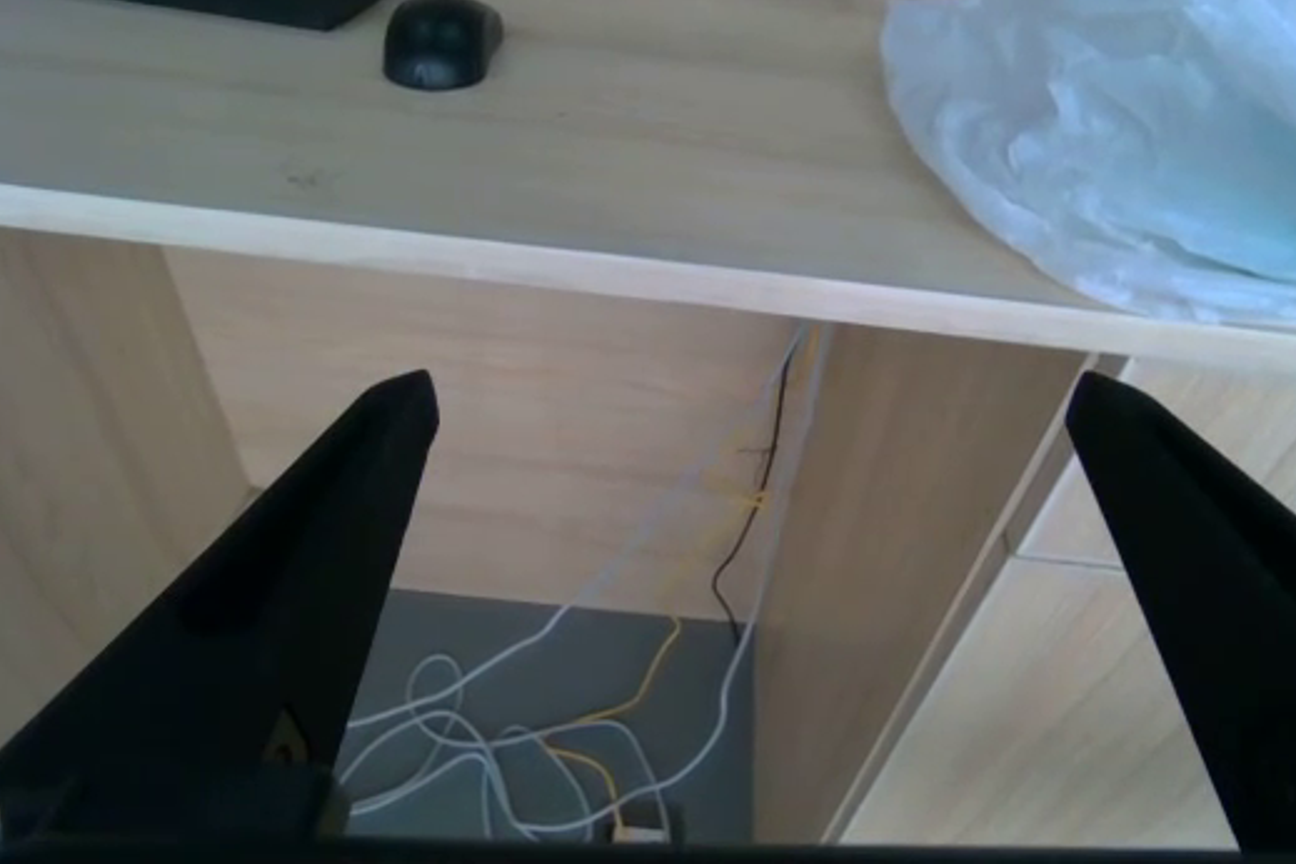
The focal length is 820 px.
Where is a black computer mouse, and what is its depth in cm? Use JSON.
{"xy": [445, 28], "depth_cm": 44.7}
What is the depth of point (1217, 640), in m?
0.10
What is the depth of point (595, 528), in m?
1.25
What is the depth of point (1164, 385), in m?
0.39
